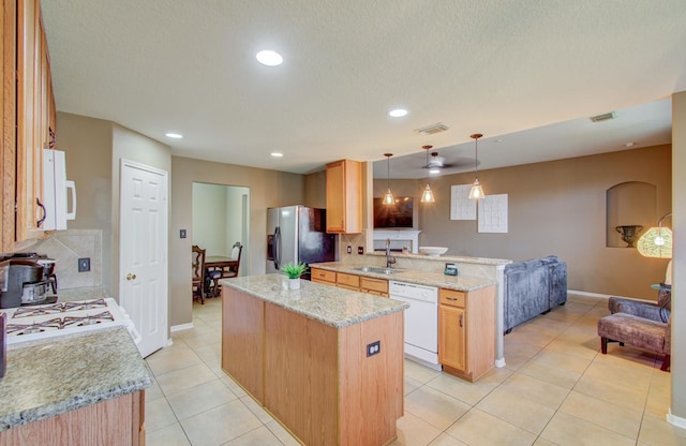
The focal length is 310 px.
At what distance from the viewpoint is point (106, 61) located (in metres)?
1.85

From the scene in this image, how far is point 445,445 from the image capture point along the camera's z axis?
2012 millimetres

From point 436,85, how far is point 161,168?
10.5 feet

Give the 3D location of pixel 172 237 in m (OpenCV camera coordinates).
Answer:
(-2.38, 0.20, 4.27)

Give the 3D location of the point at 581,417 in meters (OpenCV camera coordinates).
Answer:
(1.78, 1.45, 2.30)

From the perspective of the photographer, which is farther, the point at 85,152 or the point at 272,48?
the point at 85,152

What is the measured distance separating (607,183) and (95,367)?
7.59 m

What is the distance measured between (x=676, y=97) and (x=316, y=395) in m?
3.28

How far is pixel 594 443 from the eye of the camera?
6.64ft

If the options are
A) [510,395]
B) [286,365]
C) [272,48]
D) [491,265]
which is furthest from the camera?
[491,265]

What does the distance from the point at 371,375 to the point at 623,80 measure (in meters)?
2.58

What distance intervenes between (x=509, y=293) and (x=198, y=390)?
3.70m

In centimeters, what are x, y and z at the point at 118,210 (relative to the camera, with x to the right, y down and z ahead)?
(-219, -12, 300)

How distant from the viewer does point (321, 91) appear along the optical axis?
88.4 inches

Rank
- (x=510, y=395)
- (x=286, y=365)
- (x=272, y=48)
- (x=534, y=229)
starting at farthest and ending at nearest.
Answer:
(x=534, y=229)
(x=510, y=395)
(x=286, y=365)
(x=272, y=48)

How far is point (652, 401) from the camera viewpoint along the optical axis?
98.4 inches

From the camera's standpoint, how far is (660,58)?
1.79m

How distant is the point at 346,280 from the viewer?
13.0 ft

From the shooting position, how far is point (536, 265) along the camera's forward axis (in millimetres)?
4742

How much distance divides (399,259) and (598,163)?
15.6ft

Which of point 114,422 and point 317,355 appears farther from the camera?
point 317,355

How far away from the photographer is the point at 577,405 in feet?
8.05

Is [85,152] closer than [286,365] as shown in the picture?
No
